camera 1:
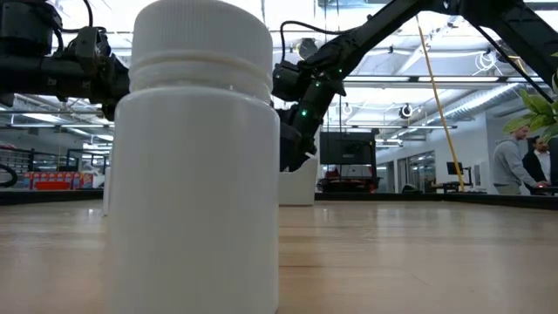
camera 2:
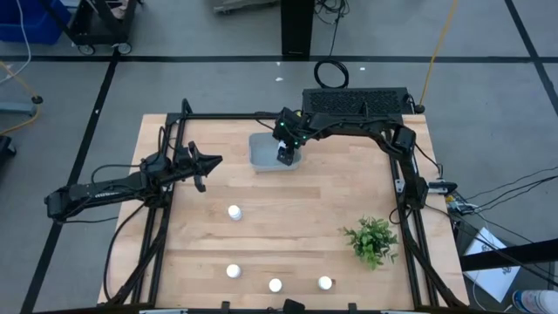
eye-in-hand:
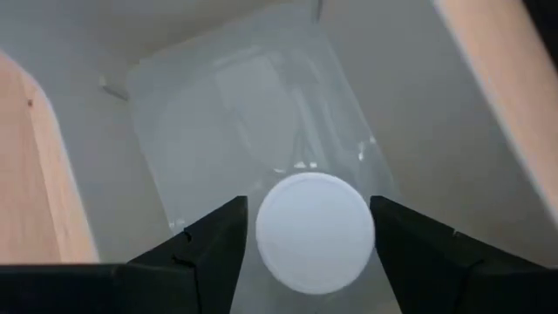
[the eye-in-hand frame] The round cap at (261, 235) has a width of 3.5 cm.
